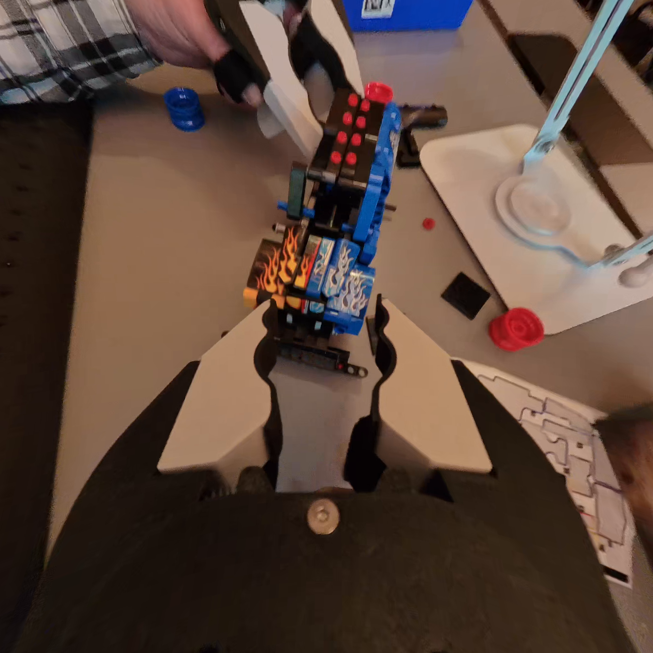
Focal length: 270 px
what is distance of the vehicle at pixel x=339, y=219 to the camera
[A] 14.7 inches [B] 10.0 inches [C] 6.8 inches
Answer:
[C] 6.8 inches
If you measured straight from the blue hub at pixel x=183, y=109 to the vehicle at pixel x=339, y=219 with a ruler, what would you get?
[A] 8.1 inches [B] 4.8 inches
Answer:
[A] 8.1 inches
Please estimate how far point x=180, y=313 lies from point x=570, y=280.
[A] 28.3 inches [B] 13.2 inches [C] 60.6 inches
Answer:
[B] 13.2 inches
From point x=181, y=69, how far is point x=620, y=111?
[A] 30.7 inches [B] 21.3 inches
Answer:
[B] 21.3 inches
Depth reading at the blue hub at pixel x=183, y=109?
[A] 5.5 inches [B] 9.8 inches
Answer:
[B] 9.8 inches
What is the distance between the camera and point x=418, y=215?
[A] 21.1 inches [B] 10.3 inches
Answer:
[B] 10.3 inches
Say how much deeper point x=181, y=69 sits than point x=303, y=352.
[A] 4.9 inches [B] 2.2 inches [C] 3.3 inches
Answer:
[A] 4.9 inches
